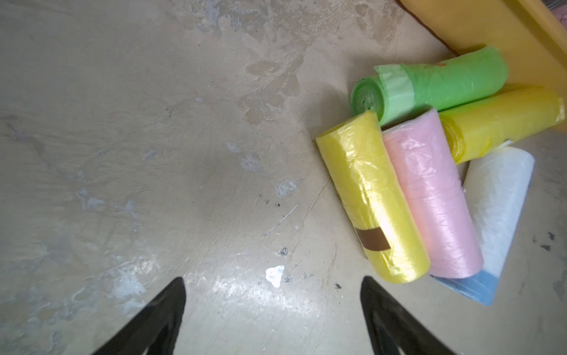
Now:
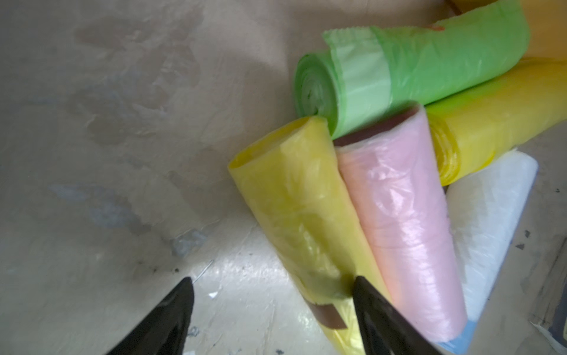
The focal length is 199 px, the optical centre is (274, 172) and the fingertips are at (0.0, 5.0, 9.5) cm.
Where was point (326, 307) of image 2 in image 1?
[375, 231]
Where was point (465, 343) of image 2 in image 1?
[489, 294]
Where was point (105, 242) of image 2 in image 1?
[245, 179]
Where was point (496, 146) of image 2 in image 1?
[491, 137]
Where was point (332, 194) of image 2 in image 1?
[379, 153]
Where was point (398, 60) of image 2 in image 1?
[417, 81]
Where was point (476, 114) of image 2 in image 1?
[474, 115]
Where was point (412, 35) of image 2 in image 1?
[425, 68]
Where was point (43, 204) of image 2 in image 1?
[220, 152]
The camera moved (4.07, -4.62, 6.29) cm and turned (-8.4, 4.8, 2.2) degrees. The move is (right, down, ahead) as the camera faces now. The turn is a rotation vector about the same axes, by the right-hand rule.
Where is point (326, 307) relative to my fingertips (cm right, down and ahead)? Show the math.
Same point in image 1: (375, 231)
Lens distortion: small
Corrected for the turn = (375, 231) rotated by (8.4, -4.8, -2.2) degrees = (354, 195)
Disparity in y = 195 - 307 = -112 px
Pixels from centre = 195 - 172 = 23 px
Depth = (focal length · move down - pixels from centre · move ahead) / disparity = (199 · (-4.62) - 23 · 6.29) / (-112) = (-919.38 - 144.67) / (-112) = -1064.05 / (-112) = 9.5 cm
Right of the camera ≈ 2.5 cm
Down from the camera ≈ 6.1 cm
Offset = (right, down, depth) - fingertips = (2.5, 6.1, 9.5) - (0.0, 5.0, 9.5) = (2.5, 1.1, 0.0) cm
Between the fingers? maybe
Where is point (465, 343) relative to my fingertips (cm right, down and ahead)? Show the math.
Same point in image 1: (489, 294)
Lens distortion: small
Corrected for the turn = (489, 294) rotated by (8.4, -4.8, -2.2) degrees = (447, 243)
Disparity in y = 243 - 343 = -100 px
Pixels from centre = 243 - 172 = 71 px
Depth = (focal length · move down - pixels from centre · move ahead) / disparity = (199 · (-4.62) - 71 · 6.29) / (-100) = (-919.38 - 446.59) / (-100) = -1365.97 / (-100) = 13.7 cm
Right of the camera ≈ 13.3 cm
Down from the camera ≈ 11.1 cm
Offset = (right, down, depth) - fingertips = (13.3, 11.1, 13.7) - (0.0, 5.0, 9.5) = (13.3, 6.1, 4.2) cm
Between the fingers? no
